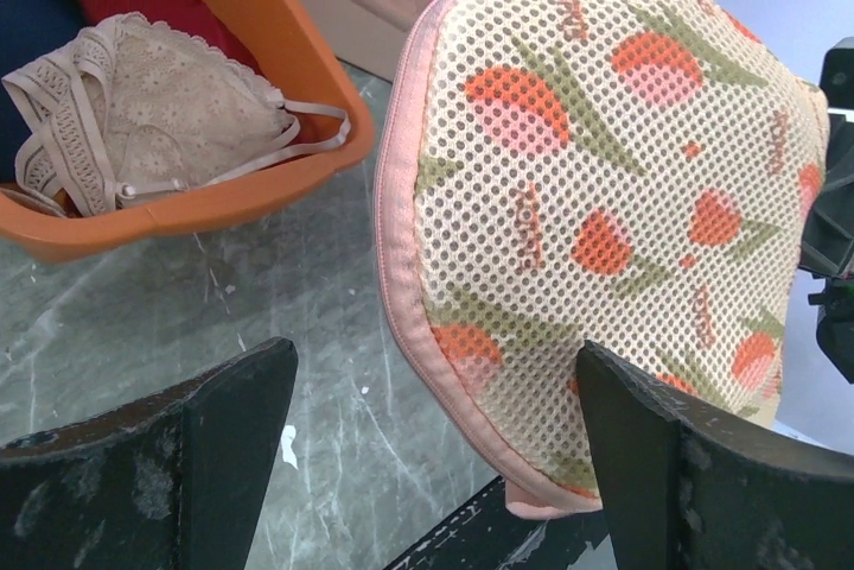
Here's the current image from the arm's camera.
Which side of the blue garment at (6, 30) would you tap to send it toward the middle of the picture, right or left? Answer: left
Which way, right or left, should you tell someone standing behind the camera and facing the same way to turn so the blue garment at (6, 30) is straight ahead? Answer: left
